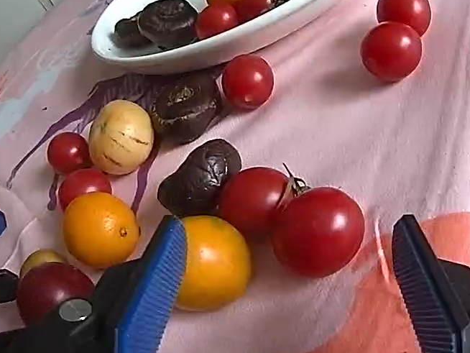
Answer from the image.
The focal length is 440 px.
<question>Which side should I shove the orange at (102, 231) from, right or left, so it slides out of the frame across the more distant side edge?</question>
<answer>left</answer>
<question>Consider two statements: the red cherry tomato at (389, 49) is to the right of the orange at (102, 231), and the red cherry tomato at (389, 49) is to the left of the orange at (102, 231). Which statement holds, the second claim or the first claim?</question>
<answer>the first claim</answer>
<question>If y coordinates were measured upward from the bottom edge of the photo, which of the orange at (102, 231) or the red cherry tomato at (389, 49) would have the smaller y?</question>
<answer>the orange</answer>
